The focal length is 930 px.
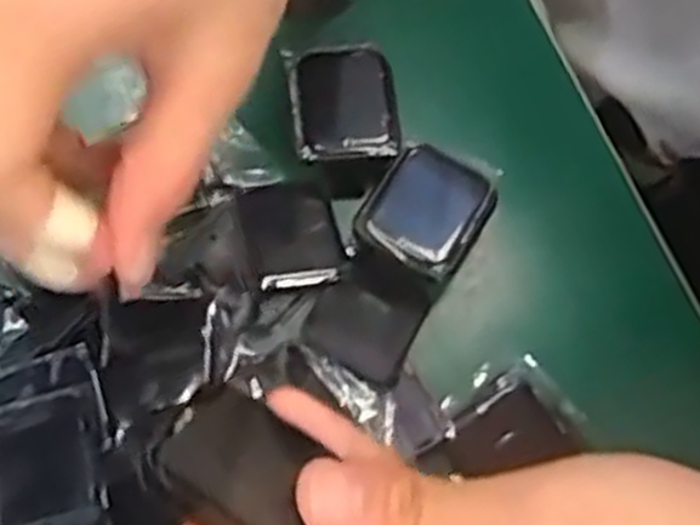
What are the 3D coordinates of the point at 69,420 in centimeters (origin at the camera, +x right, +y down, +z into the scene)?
(-8.0, 4.5, 26.1)

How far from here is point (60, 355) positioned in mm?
267

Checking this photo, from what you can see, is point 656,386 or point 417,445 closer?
point 417,445

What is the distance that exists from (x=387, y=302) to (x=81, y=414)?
0.11 m

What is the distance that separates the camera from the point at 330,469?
197 millimetres

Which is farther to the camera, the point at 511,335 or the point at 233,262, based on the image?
the point at 511,335

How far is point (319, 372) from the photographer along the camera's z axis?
0.926ft

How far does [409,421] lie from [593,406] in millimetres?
77

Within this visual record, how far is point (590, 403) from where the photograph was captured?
0.33 metres

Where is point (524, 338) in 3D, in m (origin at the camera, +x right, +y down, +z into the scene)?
(0.063, 0.028, 0.339)

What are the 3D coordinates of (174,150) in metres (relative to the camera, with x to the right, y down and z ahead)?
(-0.040, -0.025, 0.210)

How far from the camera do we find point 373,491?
0.20 meters

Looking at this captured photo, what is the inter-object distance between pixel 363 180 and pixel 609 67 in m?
0.11

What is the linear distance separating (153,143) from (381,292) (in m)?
0.13

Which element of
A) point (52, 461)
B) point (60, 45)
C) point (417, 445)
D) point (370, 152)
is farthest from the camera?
point (370, 152)

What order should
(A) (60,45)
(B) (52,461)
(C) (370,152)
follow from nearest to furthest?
(A) (60,45)
(B) (52,461)
(C) (370,152)

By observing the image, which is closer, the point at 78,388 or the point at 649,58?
the point at 78,388

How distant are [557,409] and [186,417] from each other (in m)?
0.14

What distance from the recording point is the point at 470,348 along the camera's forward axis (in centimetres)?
34.0

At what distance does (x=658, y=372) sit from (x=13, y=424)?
0.21 m

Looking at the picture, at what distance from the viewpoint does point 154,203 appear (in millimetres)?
212

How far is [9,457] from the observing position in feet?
0.85

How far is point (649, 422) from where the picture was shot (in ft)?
1.04
